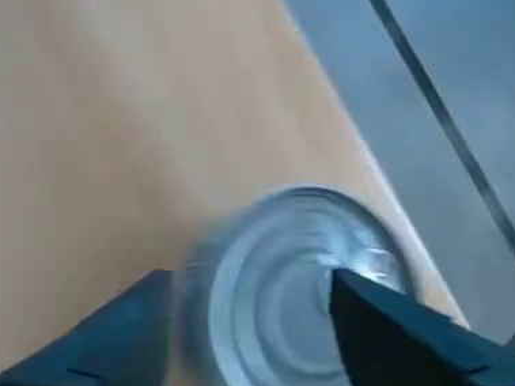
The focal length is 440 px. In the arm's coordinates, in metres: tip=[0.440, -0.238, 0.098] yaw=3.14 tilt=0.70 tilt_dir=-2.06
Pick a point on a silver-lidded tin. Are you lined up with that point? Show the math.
Silver-lidded tin: pixel (257, 335)
Spot straight below the gripper: (224, 292)
Offset right in the image ≈ 0.011 m
Offset up in the image ≈ -0.012 m
Image right, in the arm's axes = (cos(yaw), sin(yaw)) = (cos(3.14), sin(3.14)) = (-1.000, 0.002)
Image up, in the arm's axes = (-sin(yaw), cos(yaw)) = (-0.002, -1.000)
Move = offset right * image right + offset up * image up = 0.011 * (-1.000, 0.002) + (-0.012) * (-0.002, -1.000) = (-0.011, 0.012) m
Goal = tip + move = (0.440, -0.238) + (-0.011, 0.012) = (0.429, -0.226) m
Distance to move = sqrt((-0.011)^2 + 0.012^2) = 0.016 m
Lined up (within 0.02 m)? 0.016 < 0.02, so yes
